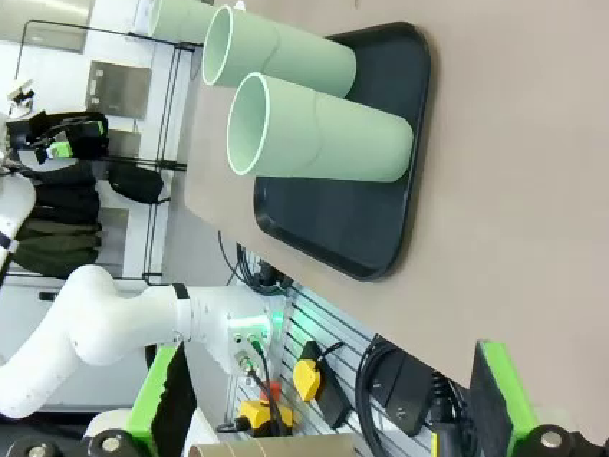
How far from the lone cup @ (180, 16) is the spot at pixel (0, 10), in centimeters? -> About 369.1 cm, straight-line.
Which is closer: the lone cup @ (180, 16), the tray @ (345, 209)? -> the tray
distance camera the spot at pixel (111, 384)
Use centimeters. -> It's 438.6 cm away.
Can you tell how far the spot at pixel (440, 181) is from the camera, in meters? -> 0.448 m, roughly.
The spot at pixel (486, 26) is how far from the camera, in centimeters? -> I'd estimate 40.3 cm.
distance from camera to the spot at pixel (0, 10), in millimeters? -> It's roughly 3451 mm from the lens.
